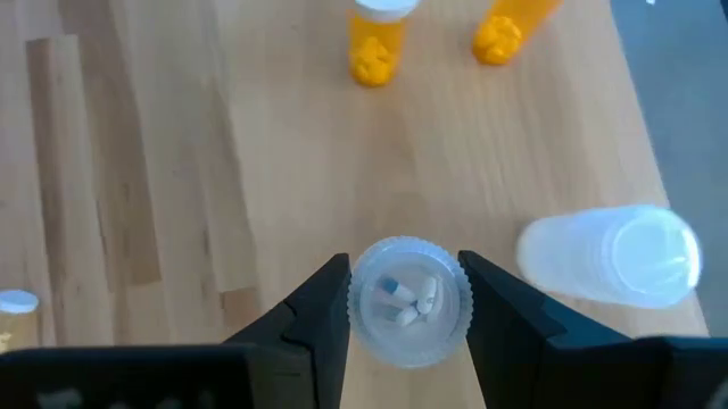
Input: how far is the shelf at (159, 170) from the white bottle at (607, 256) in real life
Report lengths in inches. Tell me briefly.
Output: About 12.9 inches.
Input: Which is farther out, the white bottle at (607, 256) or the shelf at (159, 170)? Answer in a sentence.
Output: The shelf is the more distant one.
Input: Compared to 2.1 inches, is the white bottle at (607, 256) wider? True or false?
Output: False.
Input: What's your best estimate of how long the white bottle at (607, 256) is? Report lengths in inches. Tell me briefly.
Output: Around 2.6 inches, longest side.
